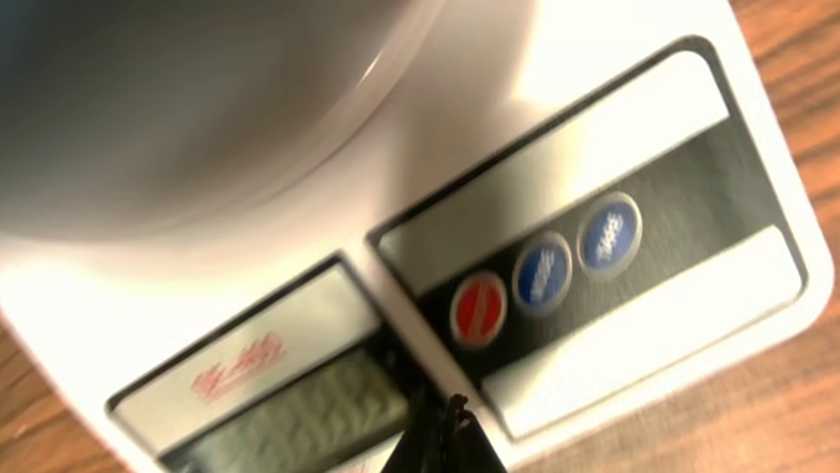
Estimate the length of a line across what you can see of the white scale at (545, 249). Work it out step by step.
True size ≈ 15.2 cm
Edge pixels: (85, 422), (765, 96)
Size in pixels = √((765 - 85)² + (422 - 96)²) = 754 px
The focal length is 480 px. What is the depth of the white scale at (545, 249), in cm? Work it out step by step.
Depth = focal length · true size / size in pixels = 480 · 15.2 / 754 = 9.7 cm
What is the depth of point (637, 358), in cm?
9.6
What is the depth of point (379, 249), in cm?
9.0
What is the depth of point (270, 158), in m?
0.086
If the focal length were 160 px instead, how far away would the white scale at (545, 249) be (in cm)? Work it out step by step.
Depth = focal length · true size / size in pixels = 160 · 15.2 / 754 = 3.2 cm
